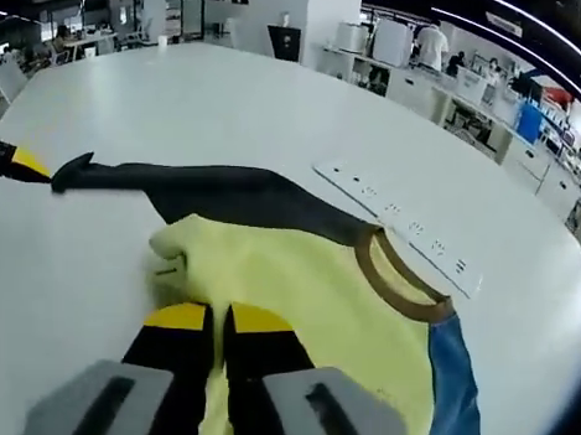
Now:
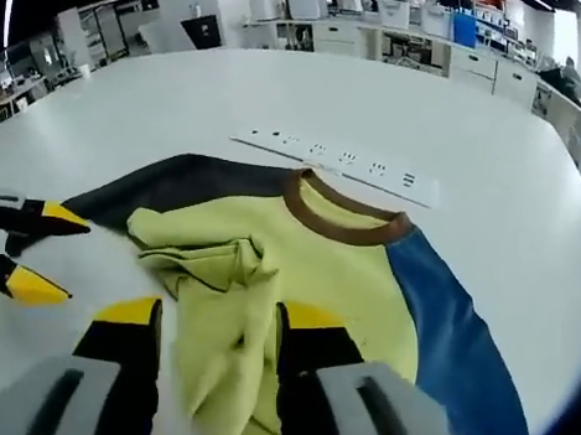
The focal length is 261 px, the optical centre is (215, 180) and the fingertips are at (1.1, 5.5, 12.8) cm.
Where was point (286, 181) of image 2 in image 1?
[360, 234]
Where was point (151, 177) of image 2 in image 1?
[217, 182]
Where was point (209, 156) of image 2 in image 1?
[294, 183]
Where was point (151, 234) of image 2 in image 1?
[203, 243]
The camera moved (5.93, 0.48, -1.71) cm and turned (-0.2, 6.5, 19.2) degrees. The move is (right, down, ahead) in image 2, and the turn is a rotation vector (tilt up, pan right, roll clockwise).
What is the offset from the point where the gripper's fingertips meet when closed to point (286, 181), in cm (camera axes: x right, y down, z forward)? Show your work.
In image 1: (360, 234)
Lens distortion: too large to triangulate
Depth: about 28.7 cm
Right of the camera: about 8.1 cm
Down from the camera: about 0.1 cm
From the fingertips = (right, down, depth) - fingertips = (8.1, 0.1, 28.7) - (1.1, 5.5, 12.8) = (7.0, -5.4, 15.9) cm
Is that point where the fingertips would close? no
